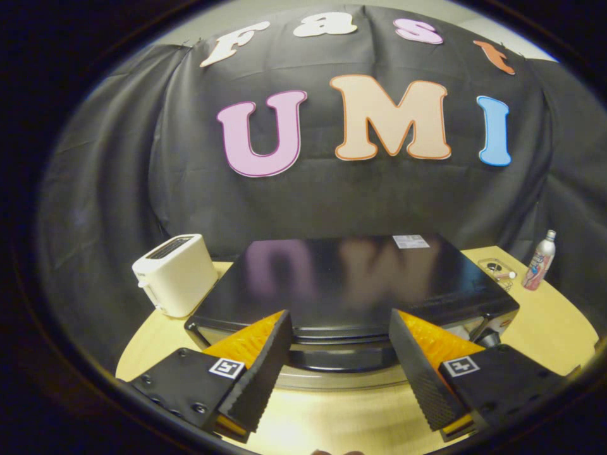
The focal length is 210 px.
Prompt: Which is nearest the camera out of the point at 208,191 and the white slot toaster near 174,273? Answer in JSON.
Response: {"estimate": "white slot toaster near 174,273"}

Prompt: Would you say the toaster oven near 355,281 sits under 90 mm away from the camera? Answer in JSON.
Response: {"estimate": false}

Prompt: Depth check: is the point at 367,272 in front of the point at 340,170 from the camera's point of view? Answer in JSON.
Response: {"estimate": true}

Prompt: Where along the depth axis is the point at 219,320, counting from the camera in mm? Answer in JSON.
Response: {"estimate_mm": 162}

Prompt: Need depth of the point at 261,229 from the camera. Measure in mm. Answer in JSON.
Response: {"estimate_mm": 661}

Prompt: If I'm looking through this camera, how far away is the point at 265,117 in mm? Answer in JSON.
Response: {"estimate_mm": 524}

